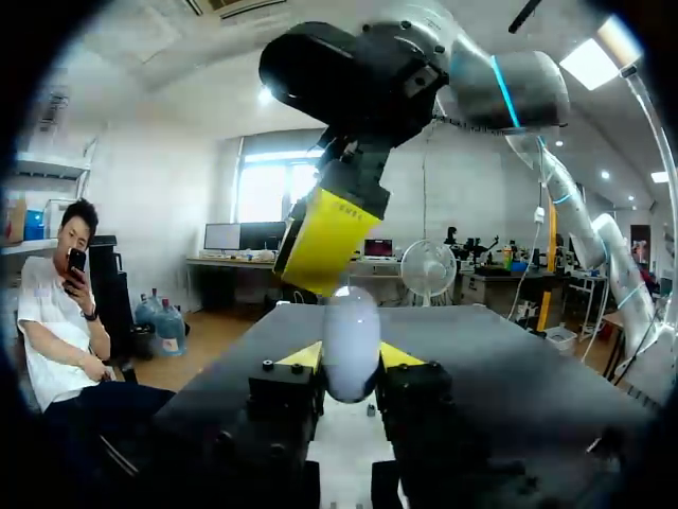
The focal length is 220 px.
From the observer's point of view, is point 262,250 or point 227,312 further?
point 227,312

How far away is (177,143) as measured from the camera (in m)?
1.782

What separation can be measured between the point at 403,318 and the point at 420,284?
676 millimetres

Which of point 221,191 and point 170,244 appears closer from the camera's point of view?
point 170,244

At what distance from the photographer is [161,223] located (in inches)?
69.29

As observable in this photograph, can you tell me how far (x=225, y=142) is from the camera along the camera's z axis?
2724mm

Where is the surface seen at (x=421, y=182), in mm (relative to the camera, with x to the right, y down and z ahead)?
(954, -1012, 2730)

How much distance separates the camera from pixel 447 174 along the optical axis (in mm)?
2660

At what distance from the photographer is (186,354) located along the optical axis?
1.362 meters

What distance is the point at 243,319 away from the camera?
232.7 centimetres

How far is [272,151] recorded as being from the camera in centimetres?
281.3

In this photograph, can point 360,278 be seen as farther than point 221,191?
No

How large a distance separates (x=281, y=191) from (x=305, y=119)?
104.8cm

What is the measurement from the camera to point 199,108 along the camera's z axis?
5.678 ft

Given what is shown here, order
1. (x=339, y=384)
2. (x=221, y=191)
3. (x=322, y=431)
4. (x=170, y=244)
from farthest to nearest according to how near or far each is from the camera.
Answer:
(x=221, y=191)
(x=170, y=244)
(x=322, y=431)
(x=339, y=384)

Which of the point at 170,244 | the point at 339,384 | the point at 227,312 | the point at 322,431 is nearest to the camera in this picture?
the point at 339,384

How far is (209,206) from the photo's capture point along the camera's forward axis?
2616 mm

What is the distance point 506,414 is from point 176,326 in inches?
78.54

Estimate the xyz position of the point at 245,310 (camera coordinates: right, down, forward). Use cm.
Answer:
(-136.4, 66.7, 265.9)

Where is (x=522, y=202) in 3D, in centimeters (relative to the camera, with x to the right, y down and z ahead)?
(250.0, -82.5, 241.6)

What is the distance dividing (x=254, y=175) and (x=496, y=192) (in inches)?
136.77

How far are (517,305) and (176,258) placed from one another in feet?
11.036

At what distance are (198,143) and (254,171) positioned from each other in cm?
97.4
